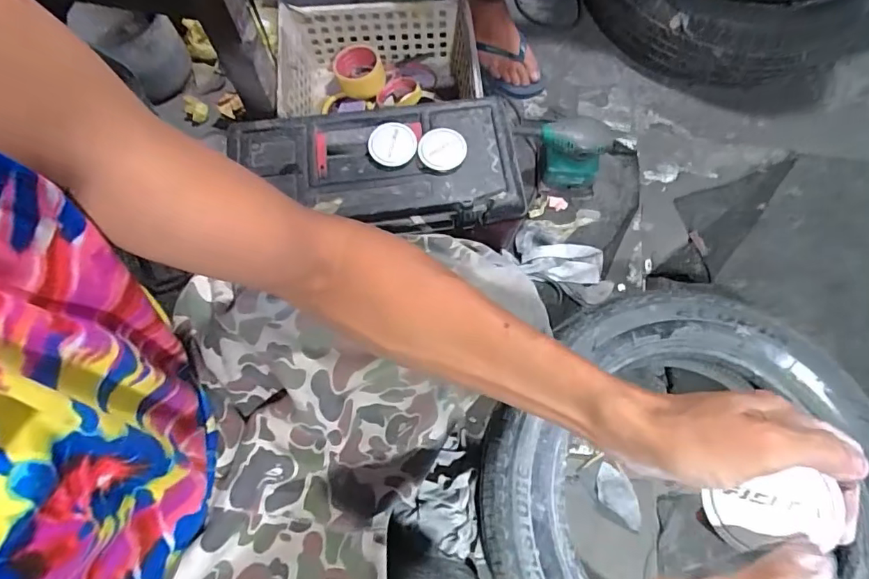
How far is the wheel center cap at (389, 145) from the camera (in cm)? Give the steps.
Edge pixels: (366, 145), (417, 145)
Real size: about 7.2 cm
Size in pixels = 417 - 366 = 51 px
Focal length: about 490 px
Distance = focal length * real size / size in pixels = 490 * 7.2 / 51 = 69.2 cm
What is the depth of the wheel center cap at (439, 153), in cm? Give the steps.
Edge pixels: (417, 150), (467, 150)
Real size: about 7.1 cm
Size in pixels = 467 - 417 = 50 px
Distance = focal length * real size / size in pixels = 490 * 7.1 / 50 = 69.6 cm
